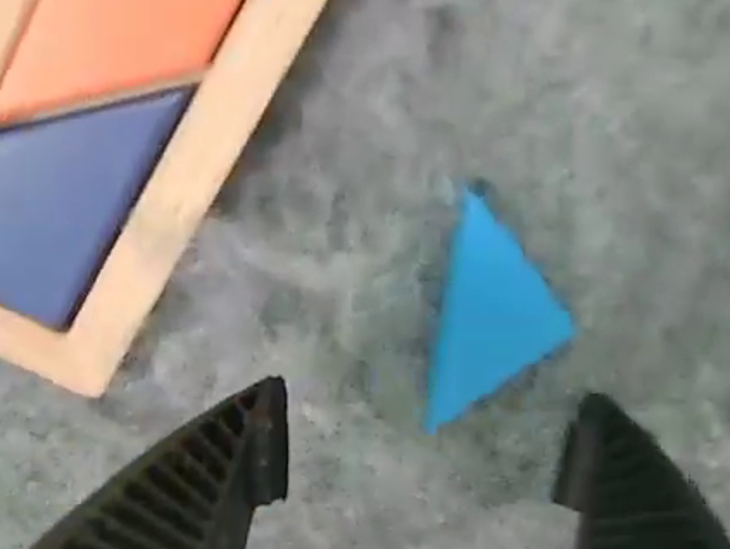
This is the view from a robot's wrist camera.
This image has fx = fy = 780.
Query: Please compare the spot at (434, 439) and the spot at (687, 35) and say which is nearer to the camera.
Result: The spot at (687, 35).
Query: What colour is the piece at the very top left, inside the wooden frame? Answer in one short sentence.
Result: The piece at the top left is orange.
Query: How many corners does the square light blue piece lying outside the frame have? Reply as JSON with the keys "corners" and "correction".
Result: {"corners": 3, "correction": "The light blue piece is a triangle, not a square."}
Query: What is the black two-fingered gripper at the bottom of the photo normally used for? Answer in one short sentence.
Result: It is used for grasping and holding objects.
Query: How far off is the spot at (118, 88) from whoever took this picture in inches?
Result: 4.7 inches.
